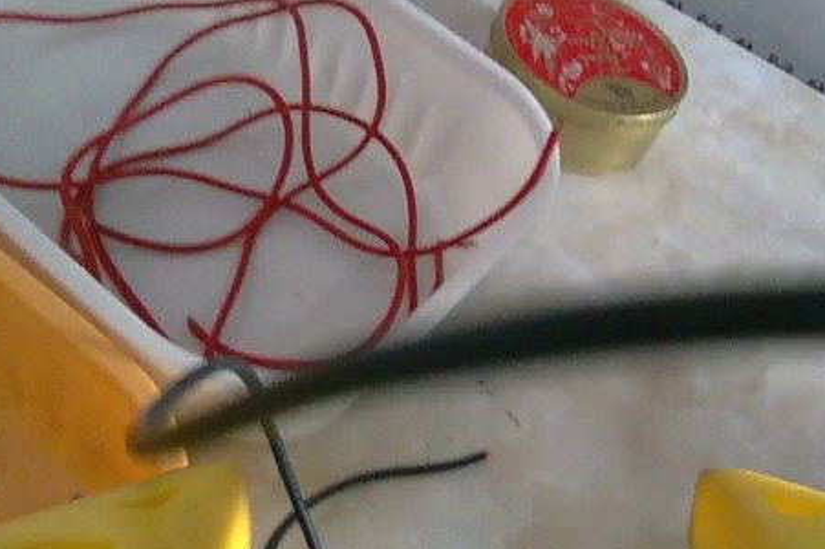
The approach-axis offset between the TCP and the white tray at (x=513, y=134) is 18 cm.
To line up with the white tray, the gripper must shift right.
